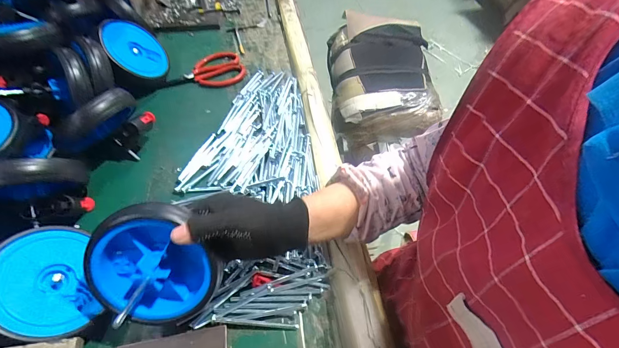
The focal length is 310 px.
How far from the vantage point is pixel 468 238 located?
0.262 metres

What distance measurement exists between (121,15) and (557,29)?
2.394ft

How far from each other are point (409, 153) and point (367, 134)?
0.453 metres

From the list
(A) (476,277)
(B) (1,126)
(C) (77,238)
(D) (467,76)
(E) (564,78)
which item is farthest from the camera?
(D) (467,76)

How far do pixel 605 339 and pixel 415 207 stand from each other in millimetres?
243

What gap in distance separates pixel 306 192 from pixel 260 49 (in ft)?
1.339

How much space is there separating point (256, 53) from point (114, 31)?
0.891 feet

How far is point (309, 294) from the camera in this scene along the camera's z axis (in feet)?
1.273

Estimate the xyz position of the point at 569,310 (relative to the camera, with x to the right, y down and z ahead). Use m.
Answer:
(0.140, 0.073, 0.169)

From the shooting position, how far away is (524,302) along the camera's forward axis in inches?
7.68

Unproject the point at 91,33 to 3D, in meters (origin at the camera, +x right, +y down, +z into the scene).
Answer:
(-0.423, -0.272, 0.610)

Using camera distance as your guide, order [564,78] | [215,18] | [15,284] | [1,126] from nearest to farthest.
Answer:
[564,78], [15,284], [1,126], [215,18]

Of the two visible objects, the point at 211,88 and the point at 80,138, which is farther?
the point at 211,88

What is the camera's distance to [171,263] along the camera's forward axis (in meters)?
0.353

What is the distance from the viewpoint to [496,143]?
236mm

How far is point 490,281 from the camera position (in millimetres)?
220

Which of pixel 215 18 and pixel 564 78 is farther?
pixel 215 18

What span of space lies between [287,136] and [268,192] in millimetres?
110

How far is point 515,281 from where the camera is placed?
20.0 cm

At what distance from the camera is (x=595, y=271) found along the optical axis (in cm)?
15.6

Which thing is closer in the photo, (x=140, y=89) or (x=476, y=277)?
(x=476, y=277)

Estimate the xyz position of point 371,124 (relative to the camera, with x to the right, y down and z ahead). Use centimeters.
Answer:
(16.2, -13.2, 82.7)

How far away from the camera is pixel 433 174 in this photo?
0.326 m
